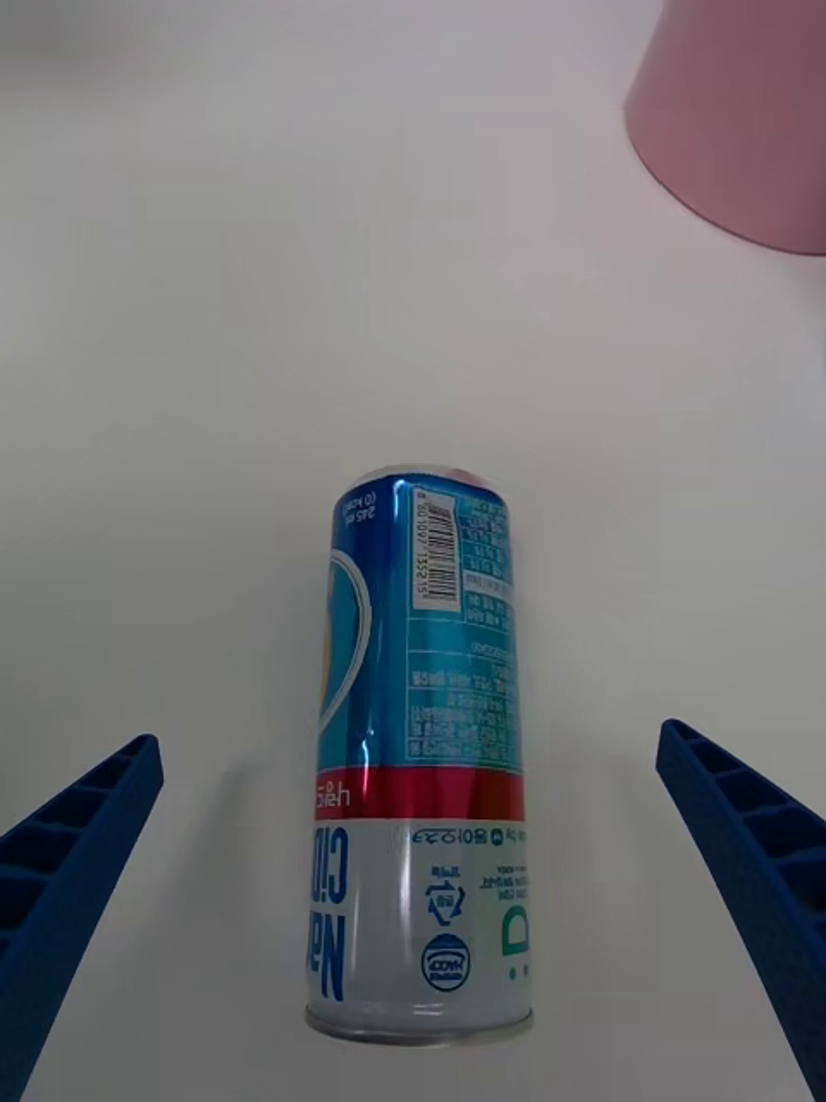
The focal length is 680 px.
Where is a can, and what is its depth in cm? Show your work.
Position in the image: (419, 758)
Opposite edges: (419, 472), (419, 1042)
Size in pixels = 1042 - 472 = 570 px
Actual size: about 12.7 cm
Depth = focal length * actual size / size in pixels = 680 * 12.7 / 570 = 15.2 cm
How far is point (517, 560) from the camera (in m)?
0.231
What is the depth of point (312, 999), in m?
0.145
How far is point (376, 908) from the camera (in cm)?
14.1
